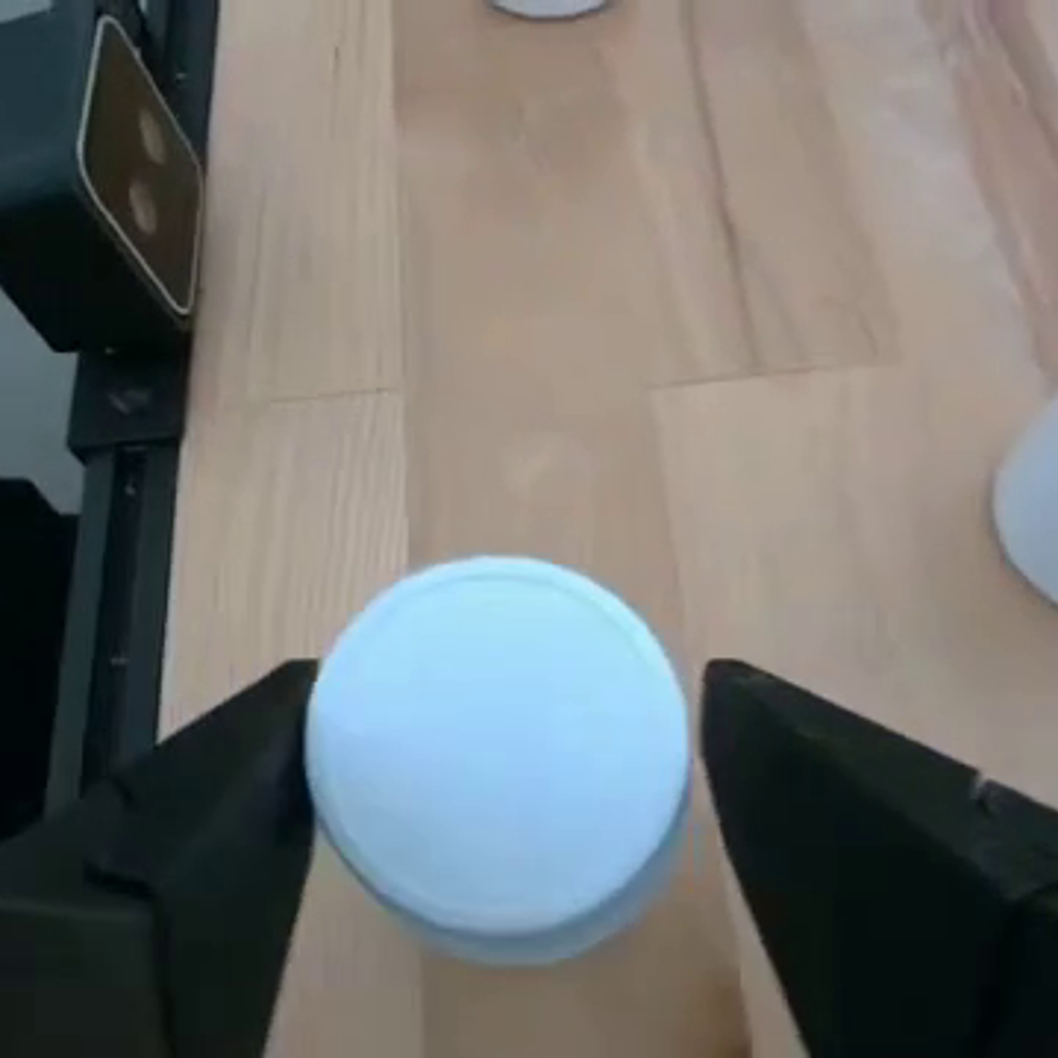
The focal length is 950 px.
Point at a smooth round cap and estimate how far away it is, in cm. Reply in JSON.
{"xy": [501, 762], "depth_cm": 8.3}
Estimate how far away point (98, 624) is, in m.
0.172
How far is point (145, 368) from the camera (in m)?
0.191
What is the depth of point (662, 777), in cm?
8.1
